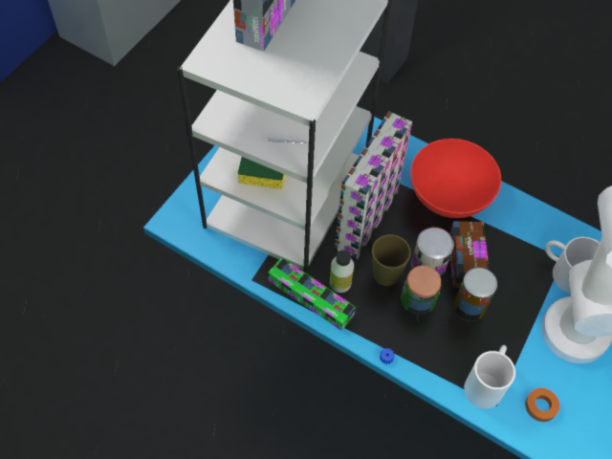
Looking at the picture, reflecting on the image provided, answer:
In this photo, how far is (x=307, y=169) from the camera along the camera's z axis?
59.15 inches

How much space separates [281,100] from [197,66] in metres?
0.159

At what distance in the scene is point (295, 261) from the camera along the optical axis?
1.784m

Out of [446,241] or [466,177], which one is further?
[466,177]

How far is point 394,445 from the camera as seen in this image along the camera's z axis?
243.6cm

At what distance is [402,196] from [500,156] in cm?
119.1

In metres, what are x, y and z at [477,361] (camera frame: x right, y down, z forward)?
(0.323, 0.249, 1.578)

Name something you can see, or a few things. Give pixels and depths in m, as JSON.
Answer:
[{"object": "bowl", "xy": [455, 178], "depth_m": 1.917}, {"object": "mug", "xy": [492, 376], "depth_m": 1.675}]

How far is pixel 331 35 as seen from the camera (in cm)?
144.5

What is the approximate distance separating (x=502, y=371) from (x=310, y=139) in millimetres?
618

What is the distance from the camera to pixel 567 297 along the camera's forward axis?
173.6 centimetres

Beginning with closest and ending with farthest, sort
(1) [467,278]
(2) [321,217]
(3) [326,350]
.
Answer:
1. (1) [467,278]
2. (2) [321,217]
3. (3) [326,350]

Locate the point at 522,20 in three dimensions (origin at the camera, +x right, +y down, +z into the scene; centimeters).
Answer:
(85.6, -82.6, 331.4)

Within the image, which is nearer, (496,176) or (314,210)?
(314,210)

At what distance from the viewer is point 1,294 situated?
2656 millimetres

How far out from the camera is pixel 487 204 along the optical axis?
6.008 feet

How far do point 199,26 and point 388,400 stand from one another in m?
1.644

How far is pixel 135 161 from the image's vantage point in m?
2.928
